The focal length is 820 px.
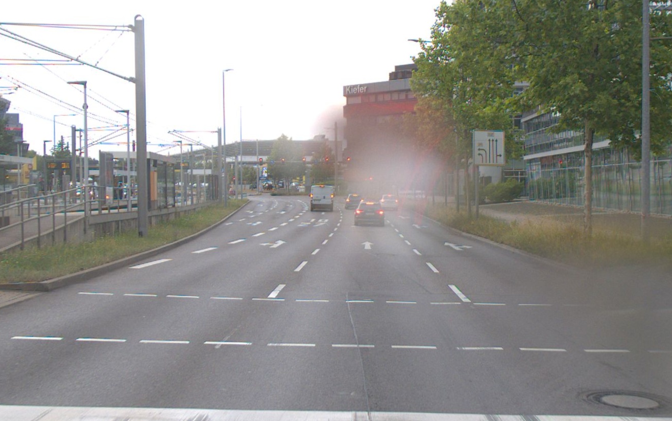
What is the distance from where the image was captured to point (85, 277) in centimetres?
1522

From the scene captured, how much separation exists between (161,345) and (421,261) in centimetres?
1403

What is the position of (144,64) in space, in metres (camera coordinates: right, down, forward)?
(-6.65, -4.85, 28.80)

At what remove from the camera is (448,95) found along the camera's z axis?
4528 cm

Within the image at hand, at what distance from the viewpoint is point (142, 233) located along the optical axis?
1137 inches

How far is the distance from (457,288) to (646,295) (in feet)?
10.9

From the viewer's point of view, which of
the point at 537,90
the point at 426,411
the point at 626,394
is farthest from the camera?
the point at 537,90

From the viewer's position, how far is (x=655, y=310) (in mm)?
12450

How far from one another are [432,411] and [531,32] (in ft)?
61.4

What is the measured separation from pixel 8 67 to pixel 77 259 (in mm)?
13799

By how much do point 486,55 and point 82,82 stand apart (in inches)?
490

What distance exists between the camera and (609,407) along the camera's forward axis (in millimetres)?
6469

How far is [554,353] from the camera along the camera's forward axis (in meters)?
8.74

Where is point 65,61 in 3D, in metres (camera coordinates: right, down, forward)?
(-9.20, -4.80, 28.17)

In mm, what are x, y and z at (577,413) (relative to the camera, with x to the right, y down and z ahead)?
(1851, 1479, 6284)

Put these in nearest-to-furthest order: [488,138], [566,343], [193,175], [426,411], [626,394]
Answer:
[426,411]
[626,394]
[566,343]
[488,138]
[193,175]

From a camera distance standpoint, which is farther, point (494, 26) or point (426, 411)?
point (494, 26)

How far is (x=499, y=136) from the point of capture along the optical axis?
140 feet

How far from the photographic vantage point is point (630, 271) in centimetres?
1585

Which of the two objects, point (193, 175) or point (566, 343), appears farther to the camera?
point (193, 175)

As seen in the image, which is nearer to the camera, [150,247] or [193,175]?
[150,247]

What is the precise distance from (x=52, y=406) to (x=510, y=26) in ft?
61.0

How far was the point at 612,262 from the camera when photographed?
17.2 m
